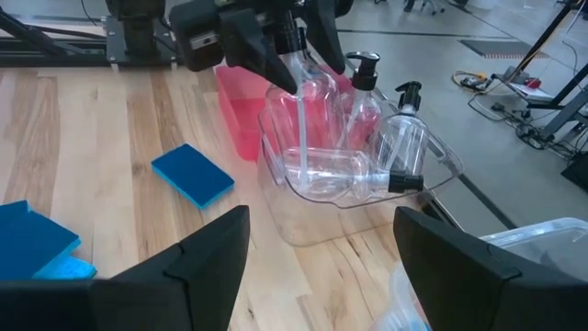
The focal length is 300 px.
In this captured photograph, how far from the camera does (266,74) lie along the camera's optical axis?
11.54 inches

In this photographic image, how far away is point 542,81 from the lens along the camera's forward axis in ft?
10.469

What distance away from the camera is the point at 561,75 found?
3.209 metres

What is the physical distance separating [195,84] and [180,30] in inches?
13.14

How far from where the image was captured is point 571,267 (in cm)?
29.6

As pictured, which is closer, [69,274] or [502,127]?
[69,274]

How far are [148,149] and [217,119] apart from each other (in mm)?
130

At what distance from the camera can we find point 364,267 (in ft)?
1.270

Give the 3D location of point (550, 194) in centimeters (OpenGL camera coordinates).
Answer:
(181.2, -18.7, -207.5)

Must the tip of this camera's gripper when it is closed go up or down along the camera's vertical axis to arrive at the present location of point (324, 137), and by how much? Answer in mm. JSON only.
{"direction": "up", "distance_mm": 50}

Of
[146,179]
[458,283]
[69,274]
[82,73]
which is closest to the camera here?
[458,283]

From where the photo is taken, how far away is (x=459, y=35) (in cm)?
426.6

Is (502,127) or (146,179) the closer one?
(146,179)

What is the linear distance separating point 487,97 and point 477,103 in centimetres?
25.3

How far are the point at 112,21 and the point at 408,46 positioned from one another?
3785mm

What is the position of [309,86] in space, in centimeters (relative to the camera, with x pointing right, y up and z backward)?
(1.5, 8.0, -29.3)

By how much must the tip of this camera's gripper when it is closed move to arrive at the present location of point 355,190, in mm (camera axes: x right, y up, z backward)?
(50, -4, -186)

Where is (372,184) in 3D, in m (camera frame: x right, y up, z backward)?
(0.077, -0.016, -0.293)

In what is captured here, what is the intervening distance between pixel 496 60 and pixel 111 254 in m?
4.804

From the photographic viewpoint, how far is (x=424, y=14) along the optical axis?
4674 mm

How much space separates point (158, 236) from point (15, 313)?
352 millimetres

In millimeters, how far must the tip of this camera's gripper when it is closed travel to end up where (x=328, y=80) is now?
225

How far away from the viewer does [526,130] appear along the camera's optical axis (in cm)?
270.8

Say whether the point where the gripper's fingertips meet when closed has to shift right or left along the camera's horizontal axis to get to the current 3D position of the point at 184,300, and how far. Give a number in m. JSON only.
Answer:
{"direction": "left", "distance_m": 0.032}

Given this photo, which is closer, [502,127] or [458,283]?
[458,283]

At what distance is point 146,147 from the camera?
17.78 inches

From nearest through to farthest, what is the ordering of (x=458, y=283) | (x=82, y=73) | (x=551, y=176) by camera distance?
(x=458, y=283)
(x=82, y=73)
(x=551, y=176)
